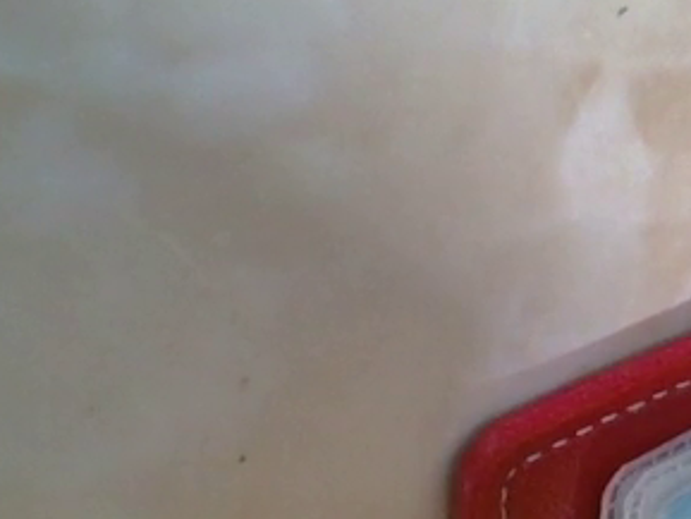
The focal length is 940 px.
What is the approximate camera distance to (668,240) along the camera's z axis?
81 mm

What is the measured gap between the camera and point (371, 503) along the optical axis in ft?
0.24

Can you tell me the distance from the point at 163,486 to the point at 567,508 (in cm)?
3.7

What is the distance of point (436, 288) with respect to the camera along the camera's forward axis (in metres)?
0.07

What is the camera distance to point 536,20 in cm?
6.5

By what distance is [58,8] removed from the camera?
1.95 inches

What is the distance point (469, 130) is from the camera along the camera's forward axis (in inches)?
2.56

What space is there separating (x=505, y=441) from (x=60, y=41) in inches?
1.73

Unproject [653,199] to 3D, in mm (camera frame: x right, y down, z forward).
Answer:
(26, -5, 78)

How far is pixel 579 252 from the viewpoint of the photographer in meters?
0.07

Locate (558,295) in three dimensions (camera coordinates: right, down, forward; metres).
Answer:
(0.017, 0.003, 0.075)

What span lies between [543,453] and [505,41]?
0.03 metres

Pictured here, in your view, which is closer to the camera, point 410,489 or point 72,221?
point 72,221

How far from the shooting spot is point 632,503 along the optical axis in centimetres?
7.9

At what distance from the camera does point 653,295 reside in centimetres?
8.2

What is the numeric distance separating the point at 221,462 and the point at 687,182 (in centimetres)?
4.6

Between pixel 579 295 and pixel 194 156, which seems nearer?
pixel 194 156

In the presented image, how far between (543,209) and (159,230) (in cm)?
3.0

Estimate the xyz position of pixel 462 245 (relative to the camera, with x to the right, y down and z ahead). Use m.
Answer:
(0.009, -0.001, 0.068)
